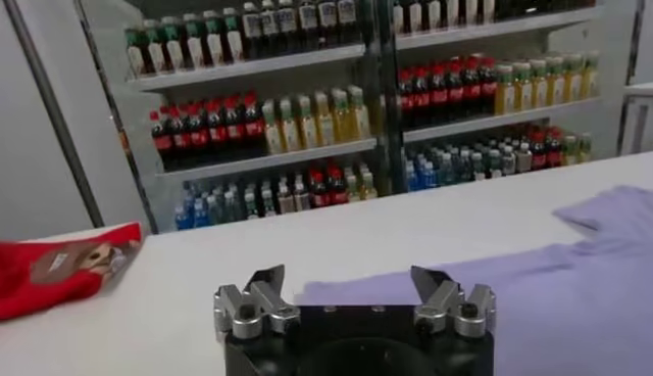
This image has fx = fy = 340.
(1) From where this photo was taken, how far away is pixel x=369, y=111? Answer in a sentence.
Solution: The z-distance from the camera to pixel x=369, y=111 is 1354 millimetres.
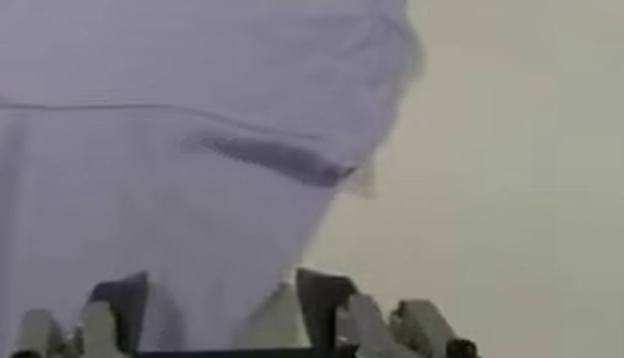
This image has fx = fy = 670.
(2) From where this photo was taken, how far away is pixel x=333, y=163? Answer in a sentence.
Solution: The z-distance from the camera to pixel x=333, y=163 is 295 millimetres.
